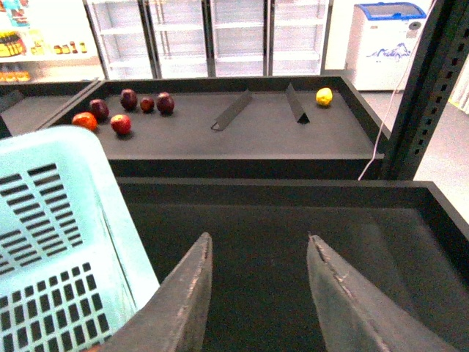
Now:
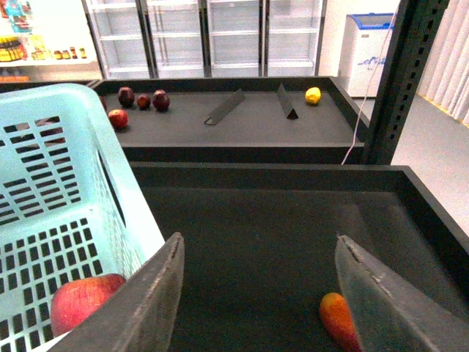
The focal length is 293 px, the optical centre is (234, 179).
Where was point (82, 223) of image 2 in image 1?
[85, 269]
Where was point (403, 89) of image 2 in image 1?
[431, 102]
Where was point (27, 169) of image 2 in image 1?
[21, 219]
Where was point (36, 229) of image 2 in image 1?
[34, 278]
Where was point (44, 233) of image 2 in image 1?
[43, 283]
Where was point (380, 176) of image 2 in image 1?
[402, 193]
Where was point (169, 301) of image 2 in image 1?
on the gripper
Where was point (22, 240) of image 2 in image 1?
[18, 293]
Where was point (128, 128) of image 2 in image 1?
[132, 134]
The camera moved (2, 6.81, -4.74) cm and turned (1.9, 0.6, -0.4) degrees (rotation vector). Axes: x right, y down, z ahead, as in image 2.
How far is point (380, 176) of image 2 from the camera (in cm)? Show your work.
Match in image 1: (402, 193)
Lens distortion: small
Corrected for the turn = (402, 193) rotated by (-1.9, -0.6, 0.4) degrees = (398, 204)
Shift in y = 204 - 176 = 28 px
Pixels from centre = 204 - 179 = 25 px
Depth = (focal length * move down - pixels from centre * move ahead) / shift = (293 * 6.81 - 25 * (-4.74)) / 28 = (1995.33 - (-118.5)) / 28 = 2113.83 / 28 = 75.5 cm
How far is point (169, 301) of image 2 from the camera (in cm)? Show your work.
Match in image 1: it moves with the camera, so can't triangulate
Depth by eye ~ 8.1 cm
